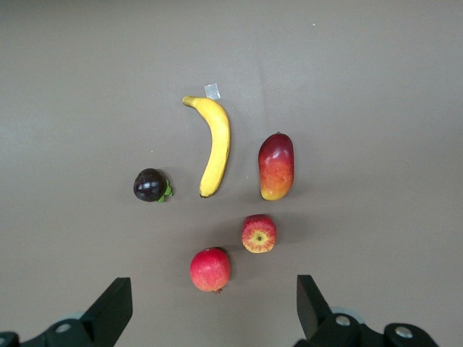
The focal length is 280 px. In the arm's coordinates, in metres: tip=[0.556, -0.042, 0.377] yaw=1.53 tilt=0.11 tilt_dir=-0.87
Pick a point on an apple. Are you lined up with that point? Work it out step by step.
Apple: pixel (259, 234)
Spot straight below the gripper: (245, 176)
Offset right in the picture ≈ 0.026 m
Offset up in the picture ≈ -0.095 m
Picture right, in the arm's axes = (cos(yaw), sin(yaw)) = (cos(1.53), sin(1.53)) = (0.041, 0.999)
Picture up, in the arm's axes = (-sin(yaw), cos(yaw)) = (-0.999, 0.041)
Move = offset right × picture right + offset up × picture up = 0.026 × (0.041, 0.999) + (-0.095) × (-0.999, 0.041) = (0.096, 0.022) m
Goal = tip + move = (0.556, -0.042) + (0.096, 0.022) = (0.652, -0.020) m
Distance to move = √(0.096² + 0.022²) = 0.098 m
Lined up (within 0.02 m)? 0.098 ≥ 0.02, so no
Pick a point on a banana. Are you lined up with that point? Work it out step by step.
Banana: pixel (220, 144)
Spot straight below the gripper: (245, 176)
Offset right in the picture ≈ -0.043 m
Offset up in the picture ≈ 0.064 m
Picture right, in the arm's axes = (cos(yaw), sin(yaw)) = (cos(1.53), sin(1.53)) = (0.041, 0.999)
Picture up, in the arm's axes = (-sin(yaw), cos(yaw)) = (-0.999, 0.041)
Move = offset right × picture right + offset up × picture up = -0.043 × (0.041, 0.999) + 0.064 × (-0.999, 0.041) = (-0.066, -0.040) m
Goal = tip + move = (0.556, -0.042) + (-0.066, -0.040) = (0.490, -0.082) m
Distance to move = √((-0.066)² + (-0.040)²) = 0.077 m
Lined up (within 0.02 m)? 0.077 ≥ 0.02, so no
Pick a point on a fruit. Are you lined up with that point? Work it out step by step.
Fruit: pixel (210, 270)
Spot straight below the gripper: (245, 176)
Offset right in the picture ≈ -0.063 m
Offset up in the picture ≈ -0.164 m
Picture right, in the arm's axes = (cos(yaw), sin(yaw)) = (cos(1.53), sin(1.53)) = (0.041, 0.999)
Picture up, in the arm's axes = (-sin(yaw), cos(yaw)) = (-0.999, 0.041)
Move = offset right × picture right + offset up × picture up = -0.063 × (0.041, 0.999) + (-0.164) × (-0.999, 0.041) = (0.161, -0.070) m
Goal = tip + move = (0.556, -0.042) + (0.161, -0.070) = (0.717, -0.112) m
Distance to move = √(0.161² + (-0.070)²) = 0.176 m
Lined up (within 0.02 m)? 0.176 ≥ 0.02, so no
